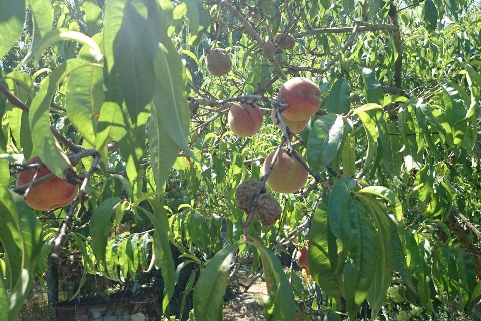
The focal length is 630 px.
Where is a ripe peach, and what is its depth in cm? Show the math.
Location: (46, 188)
Edges: (18, 174), (71, 202)
Apparent span = sqrt((71 - 18)^2 + (202 - 174)^2) = 60 px
Physical span: about 7.3 cm
Distance from the camera = focal length * physical span / apparent span = 630 * 7.3 / 60 = 76.7 cm
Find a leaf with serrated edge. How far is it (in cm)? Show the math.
Location: (43, 119)
Edges: (48, 168), (57, 67)
Apparent span = sqrt((57 - 48)^2 + (168 - 67)^2) = 101 px
Physical span: about 8.5 cm
Distance from the camera = focal length * physical span / apparent span = 630 * 8.5 / 101 = 53.0 cm
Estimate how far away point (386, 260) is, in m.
0.619
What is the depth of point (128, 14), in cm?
47.3
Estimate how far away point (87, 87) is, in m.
0.531
